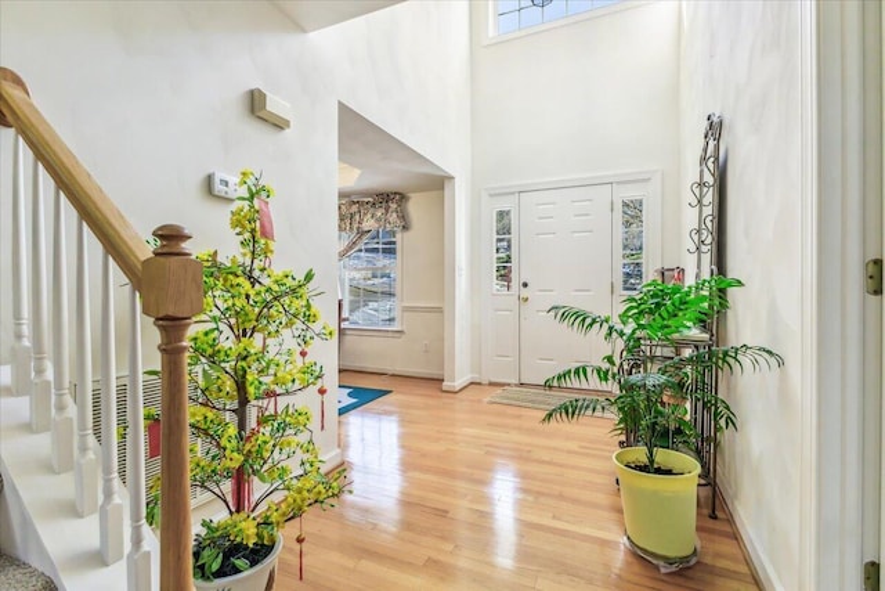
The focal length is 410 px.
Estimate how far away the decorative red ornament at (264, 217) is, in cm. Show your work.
Edges: (263, 199), (267, 240)
Actual span ≈ 16.9 cm
Apparent span = √((267 − 263)² + (240 − 199)²) = 41 px
Depth = focal length × actual span ÷ apparent span = 410 × 16.9 ÷ 41 = 169.0 cm
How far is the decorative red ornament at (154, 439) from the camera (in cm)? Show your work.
Edges: (153, 420), (155, 458)
Actual span ≈ 12.5 cm
Apparent span = √((155 − 153)² + (458 − 420)²) = 38 px
Depth = focal length × actual span ÷ apparent span = 410 × 12.5 ÷ 38 = 134.9 cm
